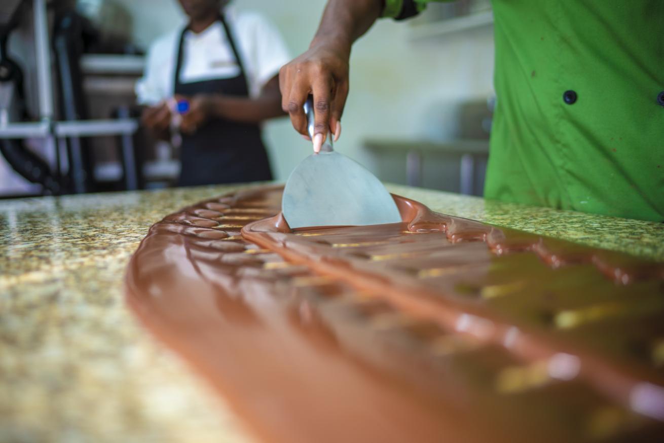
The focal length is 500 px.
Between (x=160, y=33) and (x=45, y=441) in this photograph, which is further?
(x=160, y=33)

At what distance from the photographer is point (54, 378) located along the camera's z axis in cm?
38

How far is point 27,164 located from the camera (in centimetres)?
271

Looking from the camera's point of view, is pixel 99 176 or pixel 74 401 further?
pixel 99 176

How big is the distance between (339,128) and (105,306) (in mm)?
663

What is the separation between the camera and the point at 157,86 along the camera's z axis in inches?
103

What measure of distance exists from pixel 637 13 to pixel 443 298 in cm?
88

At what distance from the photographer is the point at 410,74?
14.4ft

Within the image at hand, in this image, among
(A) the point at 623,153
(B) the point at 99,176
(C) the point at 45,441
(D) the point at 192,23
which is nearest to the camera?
(C) the point at 45,441

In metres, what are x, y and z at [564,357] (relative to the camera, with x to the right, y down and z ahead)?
(0.18, 0.11, 0.39)

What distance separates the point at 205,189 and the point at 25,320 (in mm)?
1145

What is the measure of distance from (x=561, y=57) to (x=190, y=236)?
917mm

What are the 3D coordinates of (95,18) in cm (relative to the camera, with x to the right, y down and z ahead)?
(-129, -110, 274)

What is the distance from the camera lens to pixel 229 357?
41 centimetres

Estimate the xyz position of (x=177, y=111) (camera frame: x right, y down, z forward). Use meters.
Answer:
(-0.66, -0.47, 2.14)

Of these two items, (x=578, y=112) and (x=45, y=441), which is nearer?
(x=45, y=441)

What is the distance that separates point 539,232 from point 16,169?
277 cm

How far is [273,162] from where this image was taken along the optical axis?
3.79 m

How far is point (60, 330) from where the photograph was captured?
18.2 inches

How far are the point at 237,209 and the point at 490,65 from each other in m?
3.43

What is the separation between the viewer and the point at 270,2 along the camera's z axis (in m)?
3.71

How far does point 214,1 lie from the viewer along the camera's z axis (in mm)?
2281

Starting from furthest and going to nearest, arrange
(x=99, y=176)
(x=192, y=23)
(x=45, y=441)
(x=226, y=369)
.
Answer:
(x=99, y=176), (x=192, y=23), (x=226, y=369), (x=45, y=441)
